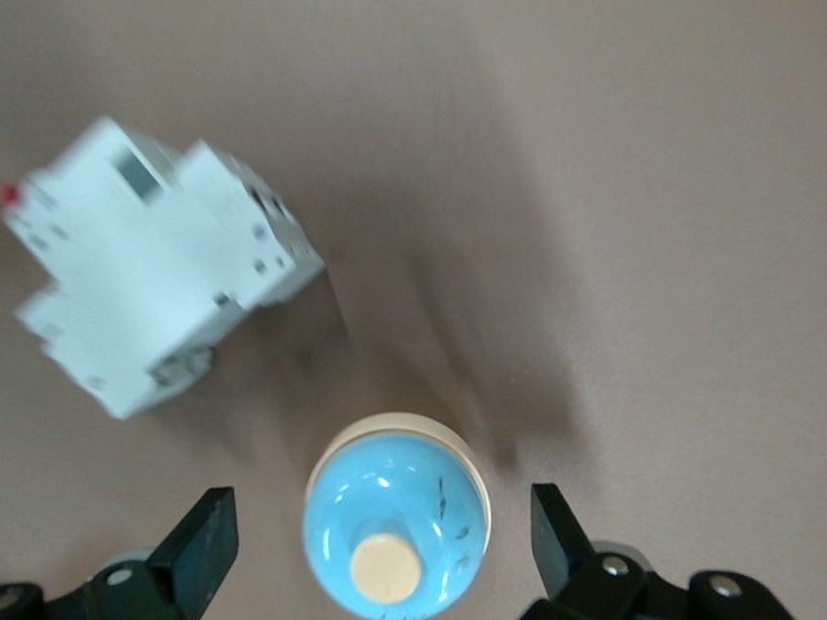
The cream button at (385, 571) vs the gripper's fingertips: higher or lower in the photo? Lower
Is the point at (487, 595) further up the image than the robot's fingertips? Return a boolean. False
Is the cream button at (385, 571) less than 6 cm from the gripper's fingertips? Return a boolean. True
